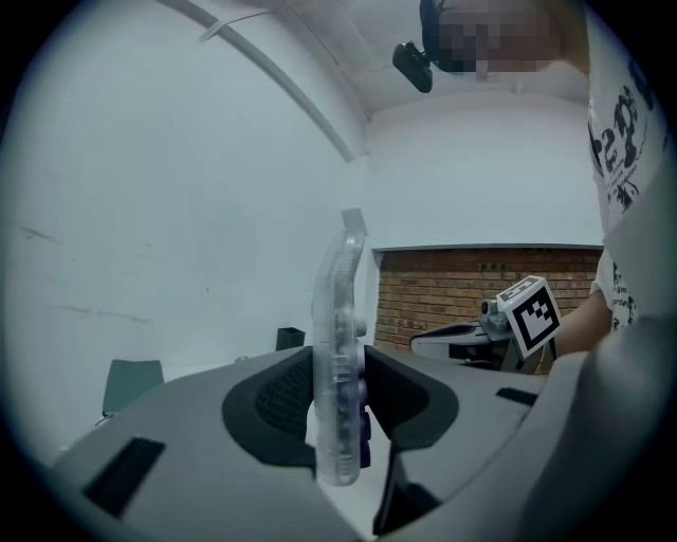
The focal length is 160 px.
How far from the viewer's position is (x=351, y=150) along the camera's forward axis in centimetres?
122.1

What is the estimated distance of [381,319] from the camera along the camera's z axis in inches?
50.32

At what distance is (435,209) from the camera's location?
105.0 centimetres

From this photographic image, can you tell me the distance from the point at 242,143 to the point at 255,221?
0.372 metres

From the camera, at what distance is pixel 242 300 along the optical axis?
1.915 feet

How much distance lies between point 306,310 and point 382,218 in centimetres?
91.6

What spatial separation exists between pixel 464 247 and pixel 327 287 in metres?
1.229

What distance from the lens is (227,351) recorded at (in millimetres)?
513

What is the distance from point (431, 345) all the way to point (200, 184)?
0.787 meters

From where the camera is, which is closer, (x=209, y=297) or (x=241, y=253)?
(x=209, y=297)

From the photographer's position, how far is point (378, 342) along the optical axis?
125.3 centimetres

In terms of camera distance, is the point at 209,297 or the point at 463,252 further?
the point at 463,252

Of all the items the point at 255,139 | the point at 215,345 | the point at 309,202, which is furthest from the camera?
the point at 309,202

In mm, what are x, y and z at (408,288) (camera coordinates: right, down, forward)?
(544, 148, 1209)

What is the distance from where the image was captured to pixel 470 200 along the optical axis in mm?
927

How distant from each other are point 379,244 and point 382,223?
17.1cm

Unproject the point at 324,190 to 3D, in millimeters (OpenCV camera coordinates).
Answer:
(-109, -542, 1014)

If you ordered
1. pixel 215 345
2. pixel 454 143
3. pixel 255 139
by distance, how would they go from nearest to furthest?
pixel 215 345 → pixel 255 139 → pixel 454 143

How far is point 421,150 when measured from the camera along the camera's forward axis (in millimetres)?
1169

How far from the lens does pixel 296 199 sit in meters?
0.821

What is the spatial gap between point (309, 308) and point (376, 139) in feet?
6.065

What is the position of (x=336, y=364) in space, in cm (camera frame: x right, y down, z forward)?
(-0.2, 4.8, 7.5)

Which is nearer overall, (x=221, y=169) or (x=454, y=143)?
(x=221, y=169)
